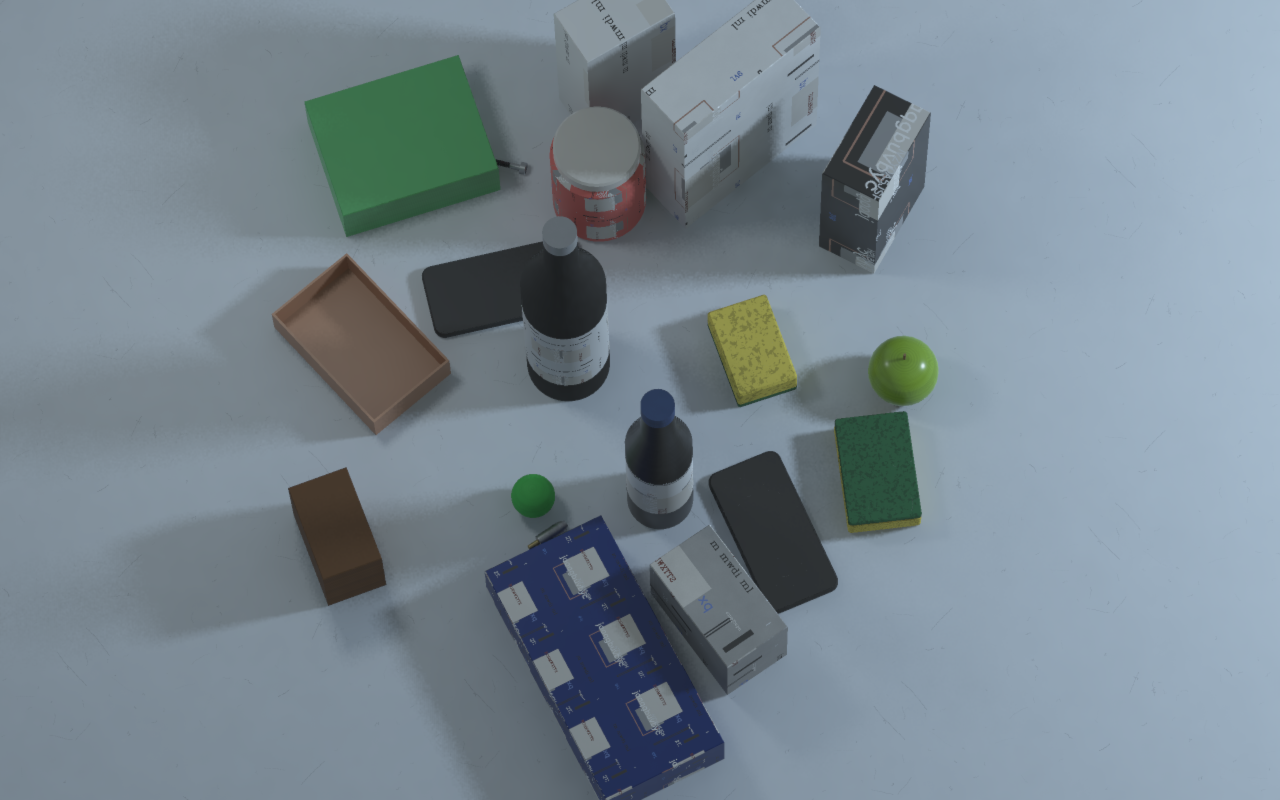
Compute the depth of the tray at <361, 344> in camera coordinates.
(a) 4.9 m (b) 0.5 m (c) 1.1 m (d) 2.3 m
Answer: (a)
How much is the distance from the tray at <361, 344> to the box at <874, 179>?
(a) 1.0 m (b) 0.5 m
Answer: (b)
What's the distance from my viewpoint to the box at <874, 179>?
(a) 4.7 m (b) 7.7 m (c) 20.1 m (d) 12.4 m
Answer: (a)
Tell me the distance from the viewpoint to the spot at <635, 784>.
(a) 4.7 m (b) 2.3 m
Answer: (a)
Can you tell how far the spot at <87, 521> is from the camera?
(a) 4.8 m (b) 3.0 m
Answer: (a)
